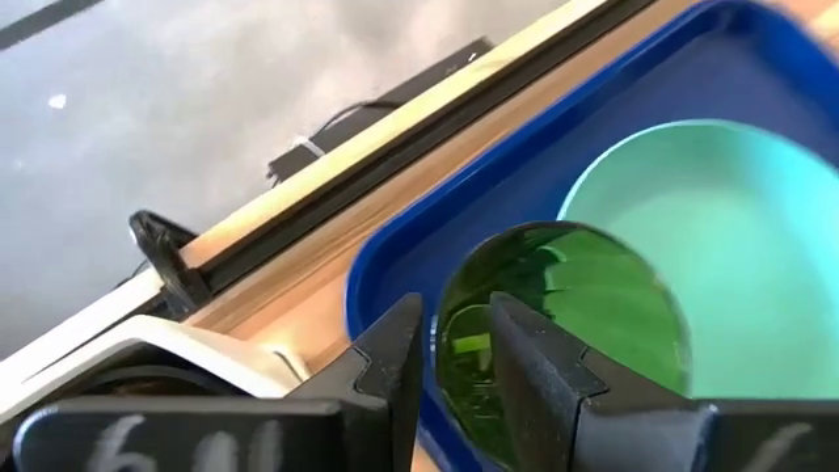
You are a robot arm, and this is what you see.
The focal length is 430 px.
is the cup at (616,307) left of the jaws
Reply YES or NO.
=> NO
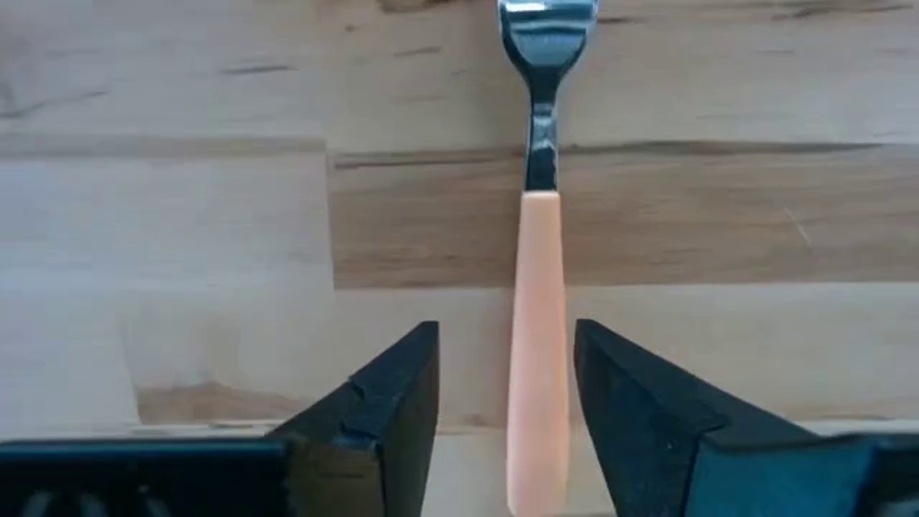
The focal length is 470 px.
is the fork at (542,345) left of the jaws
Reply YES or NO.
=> NO
